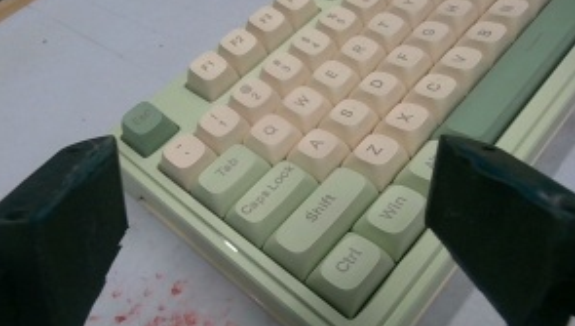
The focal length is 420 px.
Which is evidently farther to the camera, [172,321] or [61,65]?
[61,65]

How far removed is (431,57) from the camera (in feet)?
0.599

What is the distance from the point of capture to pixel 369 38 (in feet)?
0.639

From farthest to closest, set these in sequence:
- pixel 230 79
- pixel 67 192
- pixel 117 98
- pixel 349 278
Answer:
pixel 117 98
pixel 230 79
pixel 349 278
pixel 67 192

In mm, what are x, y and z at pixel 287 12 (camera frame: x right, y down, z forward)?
(0, -71, 206)

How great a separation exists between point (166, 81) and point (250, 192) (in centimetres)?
13.1

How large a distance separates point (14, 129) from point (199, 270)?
16.6 centimetres

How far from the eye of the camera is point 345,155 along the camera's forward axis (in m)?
0.158

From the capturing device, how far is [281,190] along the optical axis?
14.7 cm

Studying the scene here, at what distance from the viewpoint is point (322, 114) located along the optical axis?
0.561 feet

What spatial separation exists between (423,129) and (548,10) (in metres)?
0.084

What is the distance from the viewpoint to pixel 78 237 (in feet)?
0.259

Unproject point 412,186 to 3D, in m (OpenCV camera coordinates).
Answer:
(0.041, 0.008, 0.143)

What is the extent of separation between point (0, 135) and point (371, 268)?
0.778ft

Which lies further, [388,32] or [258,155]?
[388,32]

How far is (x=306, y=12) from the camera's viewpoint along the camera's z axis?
0.680ft

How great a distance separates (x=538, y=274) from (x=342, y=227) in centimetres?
6.9

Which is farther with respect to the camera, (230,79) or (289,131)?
(230,79)

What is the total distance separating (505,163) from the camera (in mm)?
89

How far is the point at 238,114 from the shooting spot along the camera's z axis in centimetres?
17.4

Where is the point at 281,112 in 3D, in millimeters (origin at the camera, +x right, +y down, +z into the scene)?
(-3, -20, 172)

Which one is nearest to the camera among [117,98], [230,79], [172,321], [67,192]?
[67,192]

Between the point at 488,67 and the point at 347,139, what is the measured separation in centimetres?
6.6
